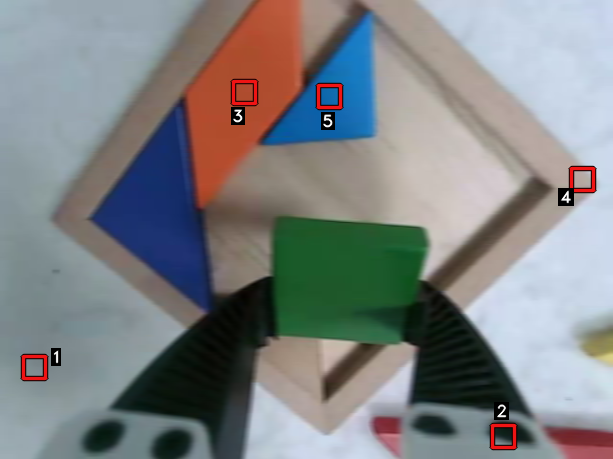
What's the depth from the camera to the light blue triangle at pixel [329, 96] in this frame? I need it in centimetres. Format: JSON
{"value_cm": 12.7}
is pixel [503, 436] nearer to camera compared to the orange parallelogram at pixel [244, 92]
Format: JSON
{"value": true}
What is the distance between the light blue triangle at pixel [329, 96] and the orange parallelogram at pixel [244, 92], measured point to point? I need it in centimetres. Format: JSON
{"value_cm": 2.5}
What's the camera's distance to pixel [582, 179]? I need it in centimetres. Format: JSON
{"value_cm": 13.6}
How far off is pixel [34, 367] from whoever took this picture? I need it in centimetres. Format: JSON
{"value_cm": 15.7}
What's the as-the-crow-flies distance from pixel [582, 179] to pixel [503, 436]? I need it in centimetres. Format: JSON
{"value_cm": 9.7}
